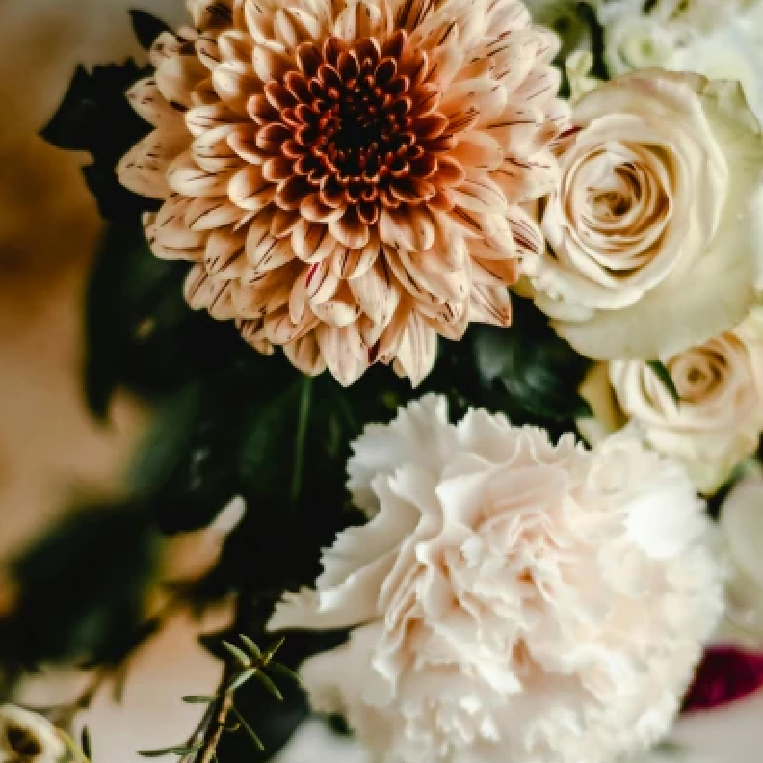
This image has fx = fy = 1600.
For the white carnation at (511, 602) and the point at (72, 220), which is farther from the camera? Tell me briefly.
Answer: Looks like the point at (72, 220).
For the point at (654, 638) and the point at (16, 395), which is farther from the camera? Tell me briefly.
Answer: Looks like the point at (16, 395).
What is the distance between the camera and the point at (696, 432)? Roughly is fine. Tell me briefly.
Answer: Depth: 294 mm.
